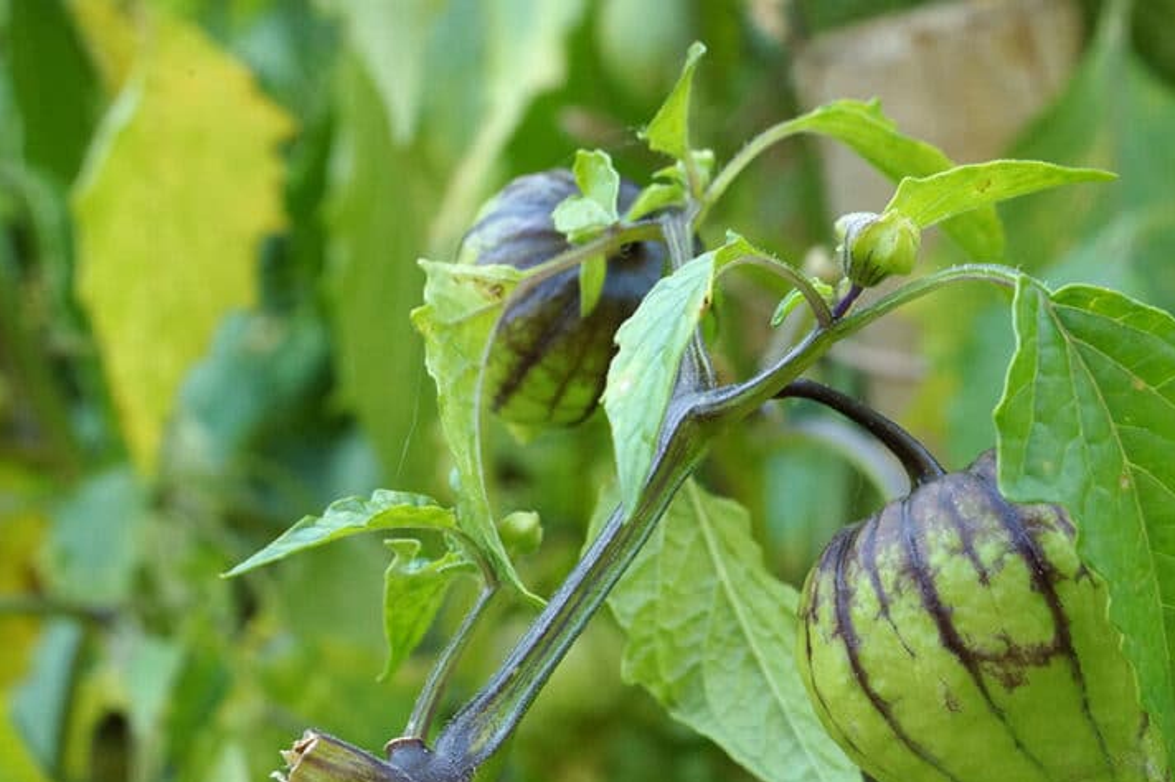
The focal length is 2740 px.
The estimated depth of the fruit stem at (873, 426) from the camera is 26 cm.
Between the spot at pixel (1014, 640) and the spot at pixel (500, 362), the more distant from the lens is the spot at pixel (500, 362).
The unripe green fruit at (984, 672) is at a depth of 24 cm.
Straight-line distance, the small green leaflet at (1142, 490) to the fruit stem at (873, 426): 3 cm.
